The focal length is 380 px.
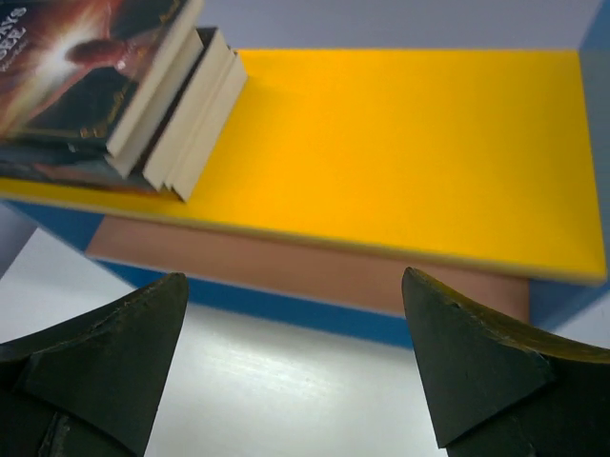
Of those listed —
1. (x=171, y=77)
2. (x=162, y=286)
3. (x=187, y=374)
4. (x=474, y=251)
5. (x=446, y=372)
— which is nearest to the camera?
(x=446, y=372)

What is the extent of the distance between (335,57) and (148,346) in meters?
0.305

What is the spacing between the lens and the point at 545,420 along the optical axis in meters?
0.061

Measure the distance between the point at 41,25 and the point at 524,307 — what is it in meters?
0.455

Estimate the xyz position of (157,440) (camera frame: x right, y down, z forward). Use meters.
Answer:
(-0.185, 0.260, 0.463)

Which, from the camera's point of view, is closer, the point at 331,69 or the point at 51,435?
the point at 51,435

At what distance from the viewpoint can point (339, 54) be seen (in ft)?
1.114

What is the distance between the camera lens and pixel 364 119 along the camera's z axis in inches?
11.67

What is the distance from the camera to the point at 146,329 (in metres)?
0.112

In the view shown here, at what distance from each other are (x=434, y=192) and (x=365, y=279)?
0.141 meters

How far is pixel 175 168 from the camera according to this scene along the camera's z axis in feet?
0.893

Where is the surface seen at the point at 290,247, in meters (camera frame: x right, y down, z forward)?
(-0.017, 0.017, 0.402)

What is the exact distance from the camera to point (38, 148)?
8.71 inches

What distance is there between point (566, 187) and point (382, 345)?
297 mm

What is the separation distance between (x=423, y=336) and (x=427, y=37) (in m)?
0.496

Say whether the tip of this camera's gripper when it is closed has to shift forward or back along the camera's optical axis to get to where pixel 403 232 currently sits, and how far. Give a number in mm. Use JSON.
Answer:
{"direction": "forward", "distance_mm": 91}

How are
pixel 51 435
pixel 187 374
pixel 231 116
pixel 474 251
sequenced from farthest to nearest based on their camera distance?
pixel 187 374
pixel 231 116
pixel 474 251
pixel 51 435

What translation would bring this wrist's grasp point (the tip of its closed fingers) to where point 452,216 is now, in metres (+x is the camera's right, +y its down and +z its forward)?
(0.098, -0.029, 0.091)

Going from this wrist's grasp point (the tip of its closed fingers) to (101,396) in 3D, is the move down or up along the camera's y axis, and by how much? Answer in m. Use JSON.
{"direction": "down", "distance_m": 0.020}

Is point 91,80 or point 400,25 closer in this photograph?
point 91,80

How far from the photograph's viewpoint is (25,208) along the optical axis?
1.232ft

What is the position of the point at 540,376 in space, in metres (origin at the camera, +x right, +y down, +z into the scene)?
(0.038, 0.024, 0.061)

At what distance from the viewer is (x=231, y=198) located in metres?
0.282

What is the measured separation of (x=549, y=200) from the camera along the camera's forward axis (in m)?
0.234

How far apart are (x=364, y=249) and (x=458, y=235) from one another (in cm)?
5.9

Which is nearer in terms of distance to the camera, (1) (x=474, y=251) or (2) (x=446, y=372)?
(2) (x=446, y=372)

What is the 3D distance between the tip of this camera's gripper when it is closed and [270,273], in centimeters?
24.6
